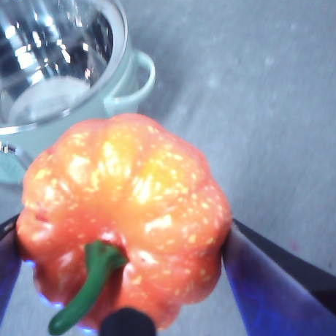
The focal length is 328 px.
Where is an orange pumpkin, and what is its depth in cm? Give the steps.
Pixel: (127, 213)
Opposite edges: (32, 164), (215, 284)
Size in the image = √((215 - 32)² + (284 - 164)²) = 219 px
Physical size ≈ 7.0 cm
Depth = focal length · physical size / size in the image = 328 · 7.0 / 219 = 10.5 cm
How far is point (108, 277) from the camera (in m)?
0.100
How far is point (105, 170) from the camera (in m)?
0.099
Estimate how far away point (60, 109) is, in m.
0.315
